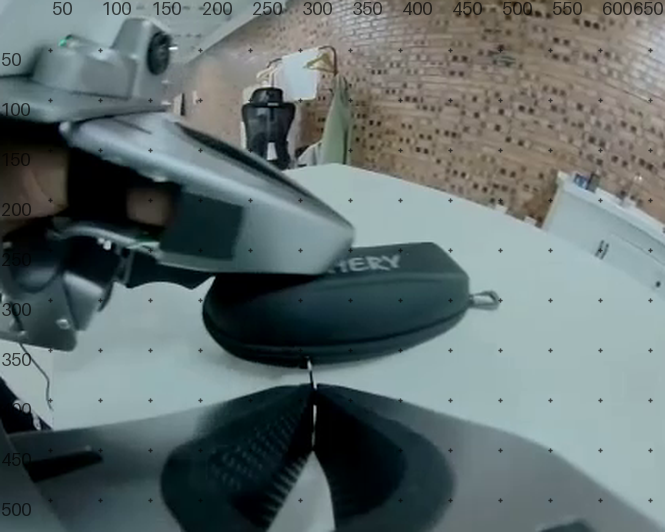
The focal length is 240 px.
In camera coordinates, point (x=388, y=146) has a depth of 2.10m.
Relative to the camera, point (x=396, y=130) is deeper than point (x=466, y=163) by 0.28m.
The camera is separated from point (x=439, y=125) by 1.72m.
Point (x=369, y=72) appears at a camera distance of 1.88m.
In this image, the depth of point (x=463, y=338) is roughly 0.16m.
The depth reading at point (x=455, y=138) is 1.68m.
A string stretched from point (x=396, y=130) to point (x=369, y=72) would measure 0.63m.
